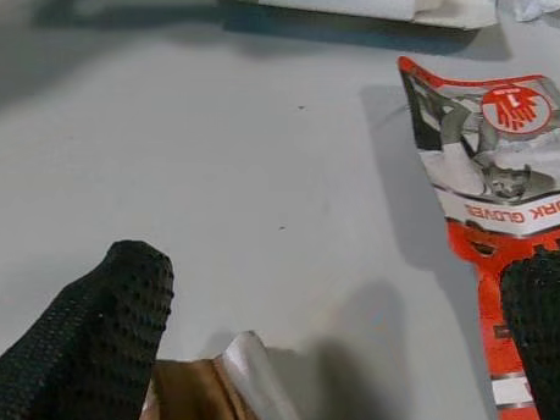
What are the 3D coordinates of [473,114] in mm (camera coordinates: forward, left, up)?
(175, -69, 34)

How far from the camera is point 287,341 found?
0.138m

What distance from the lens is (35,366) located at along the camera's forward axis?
0.203 ft

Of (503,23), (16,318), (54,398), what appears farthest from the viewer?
(503,23)

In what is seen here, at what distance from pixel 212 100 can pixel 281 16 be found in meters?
0.056

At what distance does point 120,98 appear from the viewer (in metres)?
0.200

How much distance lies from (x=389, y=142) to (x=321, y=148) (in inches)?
0.95

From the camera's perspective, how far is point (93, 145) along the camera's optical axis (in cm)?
18.8

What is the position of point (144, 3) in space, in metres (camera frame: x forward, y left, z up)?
(0.234, 0.062, 0.095)

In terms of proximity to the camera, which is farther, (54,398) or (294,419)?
(294,419)

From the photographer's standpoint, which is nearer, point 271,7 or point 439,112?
point 439,112

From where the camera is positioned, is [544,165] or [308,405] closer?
[308,405]

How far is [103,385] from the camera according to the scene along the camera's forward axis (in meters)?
0.070

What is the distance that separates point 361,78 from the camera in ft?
0.631

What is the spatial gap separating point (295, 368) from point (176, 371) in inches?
1.28

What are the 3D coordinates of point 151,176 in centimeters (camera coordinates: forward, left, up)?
(17.7, 4.5, 1.1)

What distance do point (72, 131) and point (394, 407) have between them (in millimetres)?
152

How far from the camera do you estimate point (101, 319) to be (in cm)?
7.1

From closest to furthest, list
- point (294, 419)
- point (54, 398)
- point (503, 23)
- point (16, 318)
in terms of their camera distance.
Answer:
1. point (54, 398)
2. point (294, 419)
3. point (16, 318)
4. point (503, 23)

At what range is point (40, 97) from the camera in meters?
0.206

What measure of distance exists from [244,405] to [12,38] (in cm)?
19.9

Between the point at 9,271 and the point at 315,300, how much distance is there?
0.099 m

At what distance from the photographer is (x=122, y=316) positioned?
7.8cm
